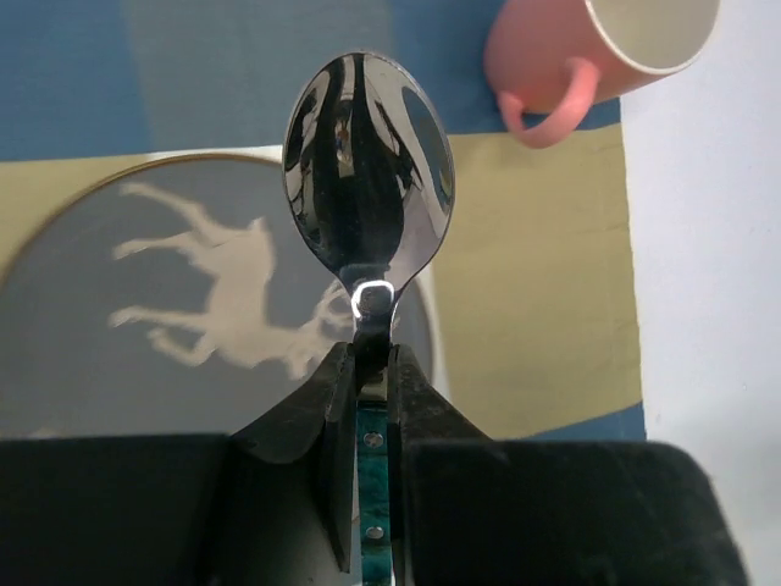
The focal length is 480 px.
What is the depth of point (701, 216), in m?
0.355
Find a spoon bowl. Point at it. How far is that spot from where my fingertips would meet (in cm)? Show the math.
Where the fingertips would meet: pixel (375, 352), depth ≈ 14.9 cm
Spoon bowl: pixel (370, 183), depth ≈ 11.1 cm
Ahead = object depth − fingertip depth = 11.1 − 14.9 = -3.8 cm
Right of the fingertips ≈ 0.0 cm
Down from the fingertips ≈ -4.3 cm
Distance = √(ahead² + right² + down²) = √((-3.8)² + 0.0² + (-4.3)²) = 5.7 cm
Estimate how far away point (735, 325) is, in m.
0.373
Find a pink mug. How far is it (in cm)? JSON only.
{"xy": [598, 49], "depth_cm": 20.5}
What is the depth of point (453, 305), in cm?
29.1
